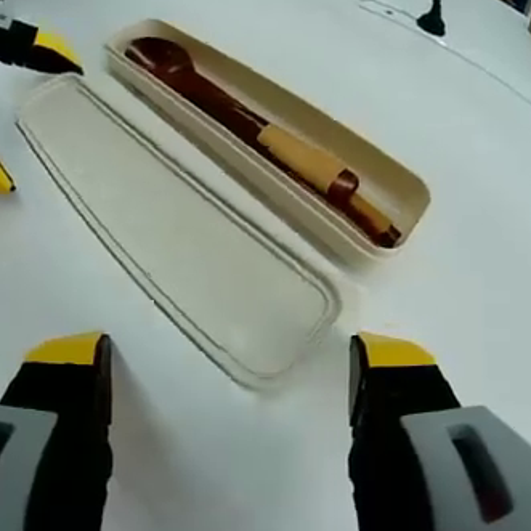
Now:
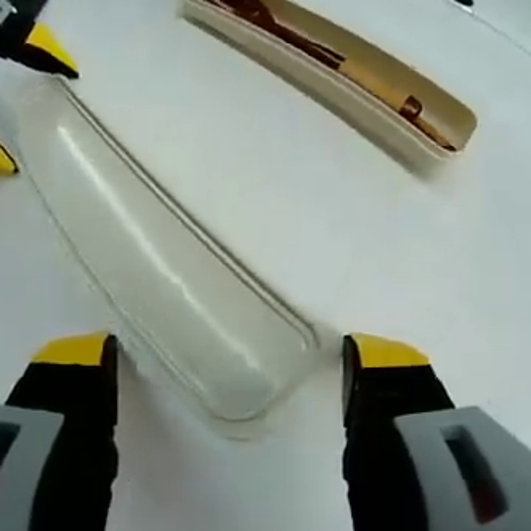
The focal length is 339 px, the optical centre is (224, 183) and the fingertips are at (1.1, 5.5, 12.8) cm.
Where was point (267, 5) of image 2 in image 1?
[191, 56]
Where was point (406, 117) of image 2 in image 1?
[331, 201]
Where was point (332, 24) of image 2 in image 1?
[263, 78]
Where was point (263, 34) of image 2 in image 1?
[177, 98]
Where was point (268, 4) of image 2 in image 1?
[193, 54]
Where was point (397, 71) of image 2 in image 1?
[334, 134]
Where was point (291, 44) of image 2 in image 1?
[203, 110]
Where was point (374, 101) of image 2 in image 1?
[292, 182]
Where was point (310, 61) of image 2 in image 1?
[222, 130]
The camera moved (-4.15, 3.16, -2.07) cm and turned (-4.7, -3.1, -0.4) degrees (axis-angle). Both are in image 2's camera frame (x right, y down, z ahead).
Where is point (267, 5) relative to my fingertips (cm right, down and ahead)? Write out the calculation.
In image 1: (191, 56)
Lens distortion: too large to triangulate
Estimated depth ≈ 23.3 cm
Right of the camera ≈ 3.3 cm
Down from the camera ≈ -13.6 cm
From the fingertips = (right, down, depth) - fingertips = (3.3, -13.6, 23.3) - (1.1, 5.5, 12.8) = (2.2, -19.1, 10.5) cm
Between the fingers? no
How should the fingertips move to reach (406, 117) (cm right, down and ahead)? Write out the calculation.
In image 1: (331, 201)
Lens distortion: too large to triangulate
Estimated depth ≈ 16.8 cm
Right of the camera ≈ 10.2 cm
Down from the camera ≈ -3.7 cm
From the fingertips = (right, down, depth) - fingertips = (10.2, -3.7, 16.8) - (1.1, 5.5, 12.8) = (9.1, -9.2, 4.0) cm
Between the fingers? no
